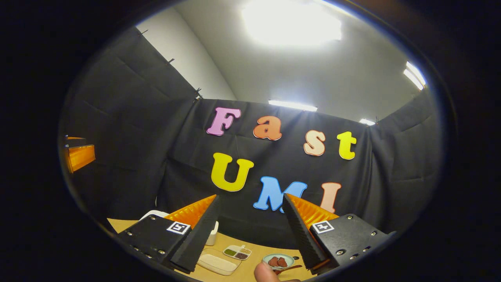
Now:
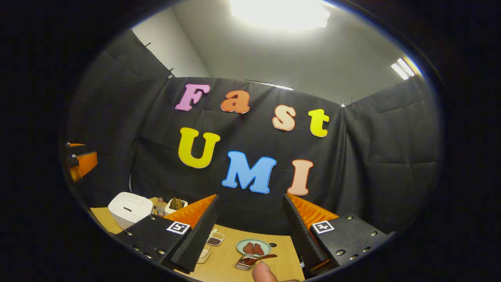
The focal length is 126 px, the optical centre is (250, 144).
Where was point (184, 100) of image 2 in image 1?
[215, 124]
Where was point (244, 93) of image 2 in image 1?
[276, 119]
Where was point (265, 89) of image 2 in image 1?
[295, 113]
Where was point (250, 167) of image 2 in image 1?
[282, 191]
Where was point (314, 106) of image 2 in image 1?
[342, 129]
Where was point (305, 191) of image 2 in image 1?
[332, 212]
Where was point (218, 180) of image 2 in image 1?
[250, 202]
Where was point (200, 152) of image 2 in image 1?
[234, 177]
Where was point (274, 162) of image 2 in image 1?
[304, 186]
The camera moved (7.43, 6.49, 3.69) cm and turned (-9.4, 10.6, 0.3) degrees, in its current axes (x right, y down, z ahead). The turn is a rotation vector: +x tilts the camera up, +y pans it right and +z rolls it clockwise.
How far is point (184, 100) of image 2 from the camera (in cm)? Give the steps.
Same point in image 1: (215, 124)
Lens distortion: too large to triangulate
Depth by eye ≈ 92.5 cm
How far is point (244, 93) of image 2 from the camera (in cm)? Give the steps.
Same point in image 1: (276, 119)
Lens distortion: too large to triangulate
Depth by eye ≈ 102.6 cm
